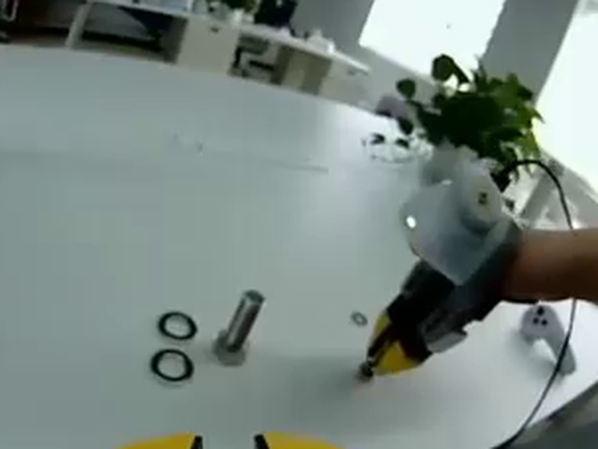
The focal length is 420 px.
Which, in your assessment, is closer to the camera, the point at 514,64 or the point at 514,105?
the point at 514,105

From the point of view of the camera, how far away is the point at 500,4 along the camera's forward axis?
113.45 inches

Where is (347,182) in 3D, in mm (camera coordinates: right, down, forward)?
(94, -81, 806)

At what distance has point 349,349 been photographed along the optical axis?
1.368 ft

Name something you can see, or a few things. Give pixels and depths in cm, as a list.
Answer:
- stud (237, 327): 33.2 cm

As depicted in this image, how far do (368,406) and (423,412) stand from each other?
68mm

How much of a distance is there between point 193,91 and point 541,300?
88.7 centimetres

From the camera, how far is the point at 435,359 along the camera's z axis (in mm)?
459

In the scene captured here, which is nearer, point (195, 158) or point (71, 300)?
point (71, 300)

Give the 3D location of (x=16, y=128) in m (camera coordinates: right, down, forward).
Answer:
(-0.430, -0.158, 0.531)

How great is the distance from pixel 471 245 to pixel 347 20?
5377 millimetres

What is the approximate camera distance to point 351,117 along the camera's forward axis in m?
1.306

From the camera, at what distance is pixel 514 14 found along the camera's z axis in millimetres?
2722

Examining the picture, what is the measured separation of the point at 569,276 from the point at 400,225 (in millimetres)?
461

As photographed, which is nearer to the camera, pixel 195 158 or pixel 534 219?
pixel 195 158

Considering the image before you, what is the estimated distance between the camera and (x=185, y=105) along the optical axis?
0.850m

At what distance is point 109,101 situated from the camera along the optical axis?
2.421 ft

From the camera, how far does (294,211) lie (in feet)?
2.028
